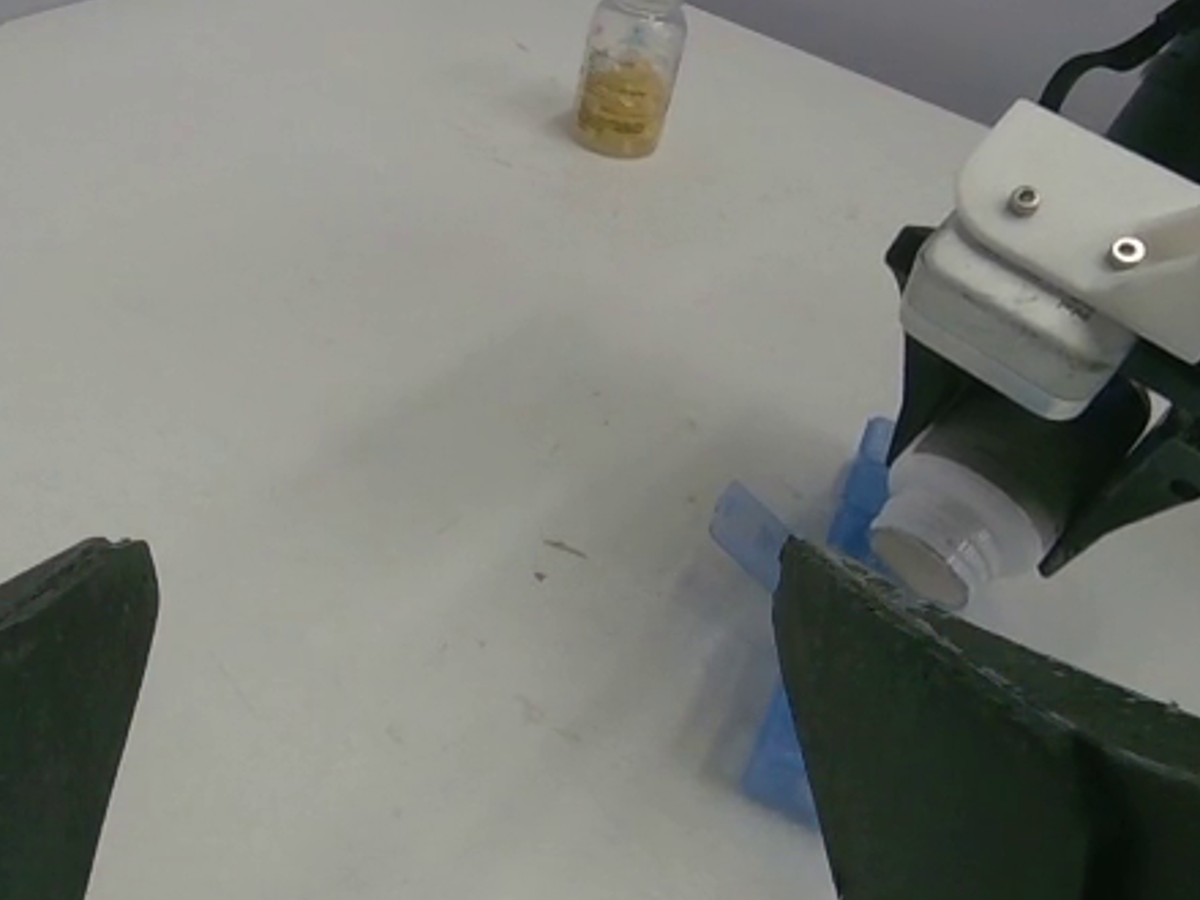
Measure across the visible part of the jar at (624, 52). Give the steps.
Actual size ≈ 4.8 cm
Edges: (586, 43), (676, 65)
Apparent size = √((676 − 586)² + (65 − 43)²) = 93 px
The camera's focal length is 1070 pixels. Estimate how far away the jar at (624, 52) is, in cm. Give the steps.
Depth = focal length × actual size ÷ apparent size = 1070 × 4.8 ÷ 93 = 55.2 cm
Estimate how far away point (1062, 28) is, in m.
0.661
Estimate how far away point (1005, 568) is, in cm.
31.2
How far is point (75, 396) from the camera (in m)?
0.399
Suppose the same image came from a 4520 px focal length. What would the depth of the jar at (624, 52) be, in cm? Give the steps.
Depth = focal length × actual size ÷ apparent size = 4520 × 4.8 ÷ 93 = 233.3 cm
